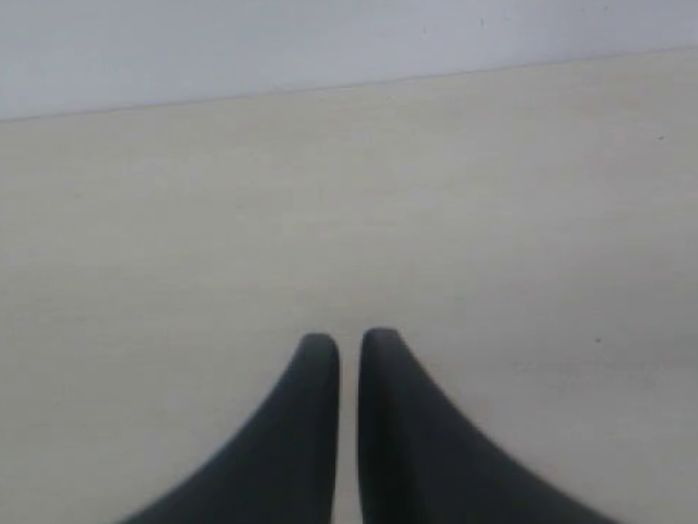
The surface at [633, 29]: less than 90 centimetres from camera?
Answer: yep
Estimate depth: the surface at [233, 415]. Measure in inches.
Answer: 14.3 inches
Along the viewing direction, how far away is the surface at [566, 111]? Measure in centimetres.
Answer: 58.9 centimetres
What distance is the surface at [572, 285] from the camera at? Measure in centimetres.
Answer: 41.4 centimetres
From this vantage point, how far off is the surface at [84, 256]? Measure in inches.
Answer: 19.3 inches
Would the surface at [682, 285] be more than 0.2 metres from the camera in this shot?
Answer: yep
